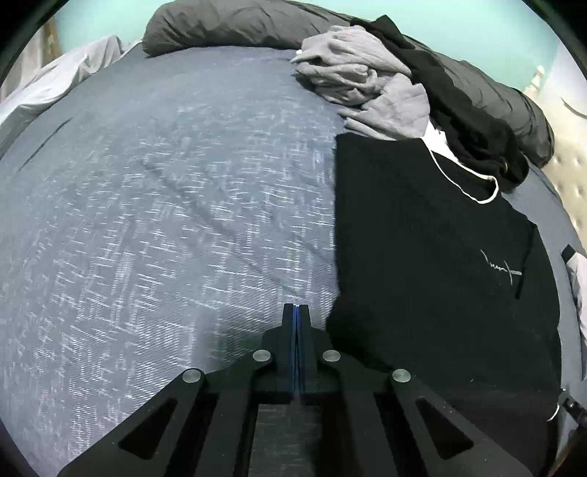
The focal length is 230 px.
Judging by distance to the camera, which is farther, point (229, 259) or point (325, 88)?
point (325, 88)

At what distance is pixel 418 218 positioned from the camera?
174 millimetres

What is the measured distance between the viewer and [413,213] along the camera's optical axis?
176mm

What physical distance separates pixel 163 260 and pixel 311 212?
4.50 inches

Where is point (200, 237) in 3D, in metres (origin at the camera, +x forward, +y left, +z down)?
(0.144, 0.064, -0.009)

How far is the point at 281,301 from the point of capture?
13.5 centimetres

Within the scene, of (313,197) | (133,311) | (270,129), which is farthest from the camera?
(270,129)

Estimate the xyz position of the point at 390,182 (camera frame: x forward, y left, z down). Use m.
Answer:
(0.191, -0.089, -0.064)

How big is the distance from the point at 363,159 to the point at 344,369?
19.2 cm

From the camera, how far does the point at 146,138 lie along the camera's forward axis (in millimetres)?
195

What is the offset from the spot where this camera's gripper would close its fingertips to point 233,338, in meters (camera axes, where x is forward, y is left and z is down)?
(-0.012, 0.035, 0.015)

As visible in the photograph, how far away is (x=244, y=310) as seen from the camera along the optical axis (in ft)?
0.419

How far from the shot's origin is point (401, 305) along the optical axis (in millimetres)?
130

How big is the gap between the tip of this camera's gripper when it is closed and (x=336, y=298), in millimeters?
29

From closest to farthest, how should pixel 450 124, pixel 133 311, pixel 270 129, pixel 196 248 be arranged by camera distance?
1. pixel 133 311
2. pixel 196 248
3. pixel 270 129
4. pixel 450 124

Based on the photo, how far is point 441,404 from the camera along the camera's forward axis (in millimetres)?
48

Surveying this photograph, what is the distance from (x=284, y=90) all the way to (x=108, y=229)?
0.315 m

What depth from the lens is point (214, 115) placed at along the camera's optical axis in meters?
0.230

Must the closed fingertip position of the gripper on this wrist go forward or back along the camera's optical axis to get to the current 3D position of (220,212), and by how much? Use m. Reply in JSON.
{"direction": "forward", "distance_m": 0.027}

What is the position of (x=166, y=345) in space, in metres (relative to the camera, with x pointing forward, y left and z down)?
(0.107, 0.075, 0.055)

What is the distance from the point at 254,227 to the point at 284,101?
0.744 feet

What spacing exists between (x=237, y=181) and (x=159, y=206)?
0.067 m

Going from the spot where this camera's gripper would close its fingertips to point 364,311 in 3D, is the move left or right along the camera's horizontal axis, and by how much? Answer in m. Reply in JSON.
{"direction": "right", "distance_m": 0.041}

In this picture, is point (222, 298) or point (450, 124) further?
point (450, 124)

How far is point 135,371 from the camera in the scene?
0.311ft

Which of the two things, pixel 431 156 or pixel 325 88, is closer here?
pixel 431 156

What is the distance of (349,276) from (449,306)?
0.272 ft
